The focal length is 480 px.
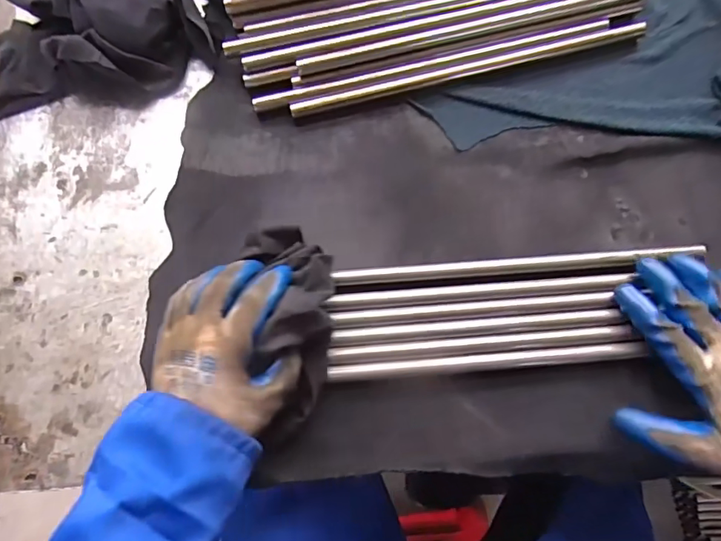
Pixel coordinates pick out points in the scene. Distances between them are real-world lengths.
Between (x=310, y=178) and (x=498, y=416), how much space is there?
25.7cm

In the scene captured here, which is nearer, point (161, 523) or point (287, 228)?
point (161, 523)

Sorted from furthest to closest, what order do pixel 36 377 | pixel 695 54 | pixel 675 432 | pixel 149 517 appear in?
pixel 695 54, pixel 36 377, pixel 675 432, pixel 149 517

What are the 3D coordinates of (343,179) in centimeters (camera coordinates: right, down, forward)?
(-1.6, -8.2, 43.3)

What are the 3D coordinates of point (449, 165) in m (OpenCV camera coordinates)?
(0.081, -0.096, 0.440)

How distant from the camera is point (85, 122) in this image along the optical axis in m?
0.44

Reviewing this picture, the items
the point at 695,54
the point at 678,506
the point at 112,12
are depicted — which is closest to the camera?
the point at 112,12

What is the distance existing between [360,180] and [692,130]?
0.31 m

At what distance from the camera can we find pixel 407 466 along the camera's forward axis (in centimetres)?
36.5

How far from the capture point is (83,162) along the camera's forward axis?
0.43 m

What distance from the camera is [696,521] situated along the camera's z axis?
855 millimetres

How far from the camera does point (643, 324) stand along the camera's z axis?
36.6 centimetres

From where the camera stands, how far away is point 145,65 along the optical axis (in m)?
0.44

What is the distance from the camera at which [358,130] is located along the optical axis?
44.5 cm

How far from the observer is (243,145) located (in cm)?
44.0

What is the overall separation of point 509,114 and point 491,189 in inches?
3.10

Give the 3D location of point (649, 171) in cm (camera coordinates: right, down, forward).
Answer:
(26.5, -9.1, 43.9)

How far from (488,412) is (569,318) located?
102 millimetres

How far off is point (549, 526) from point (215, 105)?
1.740 ft

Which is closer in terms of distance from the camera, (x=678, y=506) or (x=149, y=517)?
(x=149, y=517)

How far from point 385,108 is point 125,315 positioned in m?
0.29

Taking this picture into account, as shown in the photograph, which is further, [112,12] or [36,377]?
[112,12]

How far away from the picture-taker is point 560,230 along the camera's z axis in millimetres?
417
